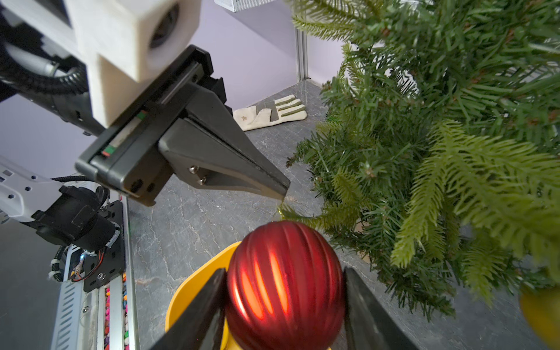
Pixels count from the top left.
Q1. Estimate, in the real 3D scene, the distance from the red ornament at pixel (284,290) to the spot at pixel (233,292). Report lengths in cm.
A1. about 2.0 cm

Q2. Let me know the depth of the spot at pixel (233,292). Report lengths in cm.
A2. about 7.4 cm

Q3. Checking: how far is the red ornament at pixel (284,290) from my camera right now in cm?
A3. about 6.9 cm

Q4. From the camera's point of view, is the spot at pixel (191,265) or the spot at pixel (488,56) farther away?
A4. the spot at pixel (191,265)

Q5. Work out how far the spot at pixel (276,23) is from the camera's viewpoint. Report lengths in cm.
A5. about 68.9 cm

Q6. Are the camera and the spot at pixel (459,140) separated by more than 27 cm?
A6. no

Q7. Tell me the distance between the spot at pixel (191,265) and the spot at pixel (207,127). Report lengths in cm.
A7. about 36.6 cm

